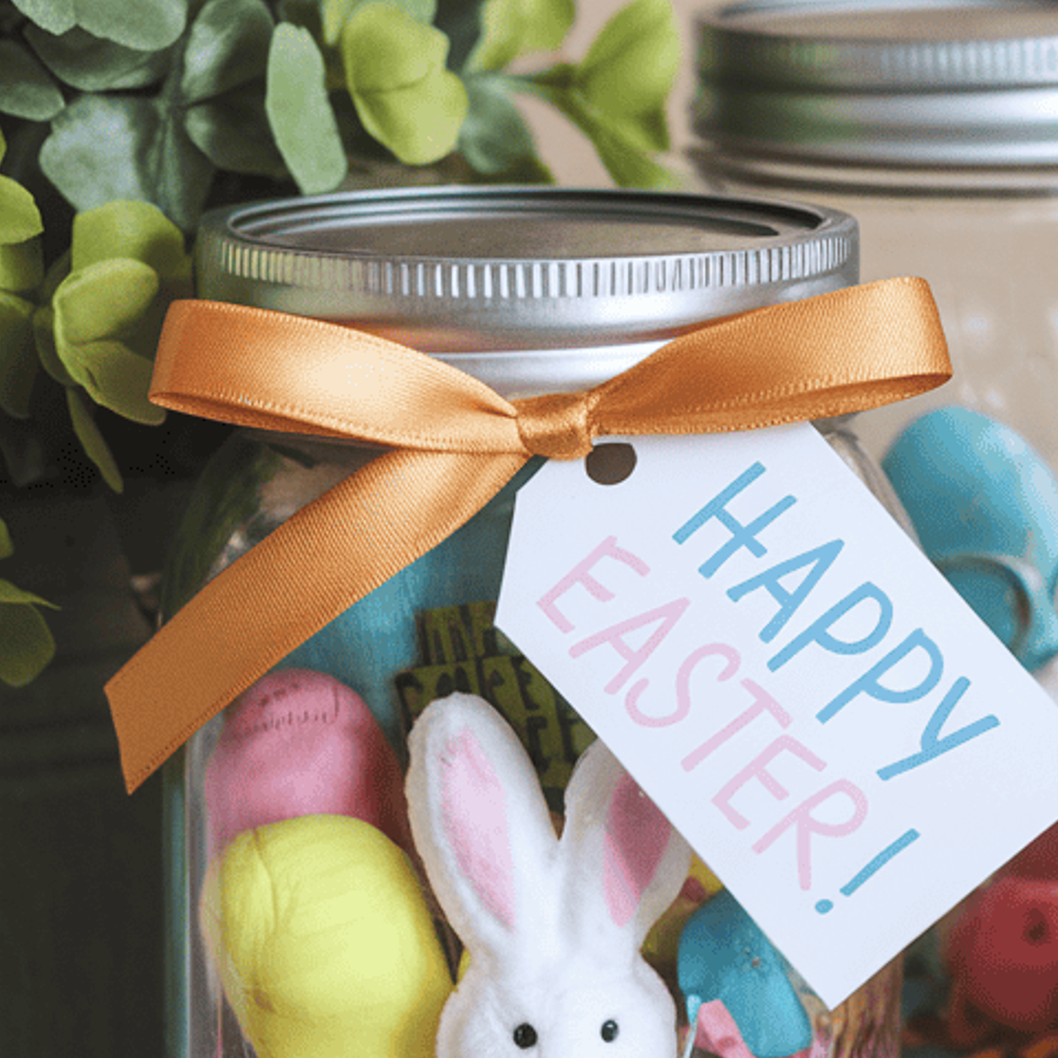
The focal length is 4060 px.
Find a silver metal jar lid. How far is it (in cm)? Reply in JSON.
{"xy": [521, 261], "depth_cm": 42.1}
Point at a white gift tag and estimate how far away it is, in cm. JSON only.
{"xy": [787, 684], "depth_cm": 43.0}
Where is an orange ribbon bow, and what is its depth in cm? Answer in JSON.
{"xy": [455, 459], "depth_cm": 42.2}
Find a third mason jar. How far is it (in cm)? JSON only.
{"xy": [1032, 492], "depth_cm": 48.8}
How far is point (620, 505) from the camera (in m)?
0.427
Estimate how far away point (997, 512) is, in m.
0.487
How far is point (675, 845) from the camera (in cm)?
43.1
